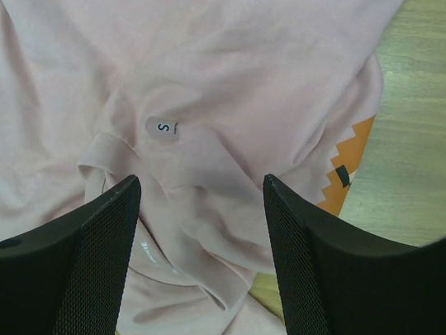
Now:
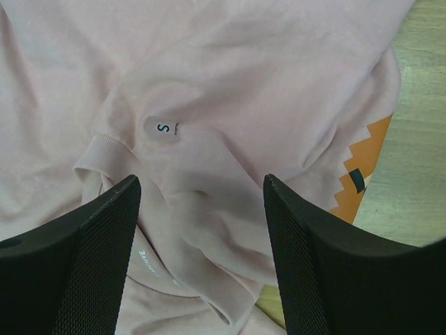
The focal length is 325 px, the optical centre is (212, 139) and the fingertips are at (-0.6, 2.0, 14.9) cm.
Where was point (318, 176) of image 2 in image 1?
[308, 172]
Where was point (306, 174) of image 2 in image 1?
[297, 170]
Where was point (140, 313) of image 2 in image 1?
[141, 302]
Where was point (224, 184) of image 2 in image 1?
[221, 180]
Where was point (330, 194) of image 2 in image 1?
[318, 189]
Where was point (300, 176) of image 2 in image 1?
[291, 172]
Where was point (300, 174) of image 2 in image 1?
[291, 170]
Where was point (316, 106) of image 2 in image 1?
[306, 107]
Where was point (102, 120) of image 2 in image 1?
[105, 119]
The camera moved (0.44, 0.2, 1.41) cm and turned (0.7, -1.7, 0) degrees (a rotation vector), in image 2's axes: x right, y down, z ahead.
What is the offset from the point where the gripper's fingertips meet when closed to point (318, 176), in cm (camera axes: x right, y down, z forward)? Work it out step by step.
In image 1: (308, 172)
Lens distortion: small
Corrected for the turn = (308, 172) rotated by (-0.7, 1.7, 0) degrees = (319, 176)
Parallax in x = 319 − 318 = 1 px, too small to triangulate
Depth by eye ≈ 20.2 cm
Right of the camera = (x − centre x) × depth / focal length = (318 − 212) × 20.2 / 325 = 6.6 cm
Down from the camera = (y − centre y) × depth / focal length = (176 − 139) × 20.2 / 325 = 2.3 cm
Offset = (right, down, depth) − fingertips = (6.6, 2.3, 20.2) − (-0.6, 2.0, 14.9) = (7.2, 0.3, 5.3) cm
Between the fingers? no
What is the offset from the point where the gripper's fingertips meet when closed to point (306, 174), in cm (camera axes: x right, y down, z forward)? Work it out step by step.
In image 1: (297, 170)
Lens distortion: small
Corrected for the turn = (297, 170) rotated by (-0.7, 1.7, 0) degrees = (307, 174)
Parallax in x = 307 − 306 = 1 px, too small to triangulate
Depth by eye ≈ 20.1 cm
Right of the camera = (x − centre x) × depth / focal length = (306 − 212) × 20.1 / 325 = 5.8 cm
Down from the camera = (y − centre y) × depth / focal length = (174 − 139) × 20.1 / 325 = 2.2 cm
Offset = (right, down, depth) − fingertips = (5.8, 2.2, 20.1) − (-0.6, 2.0, 14.9) = (6.4, 0.2, 5.2) cm
Between the fingers? no
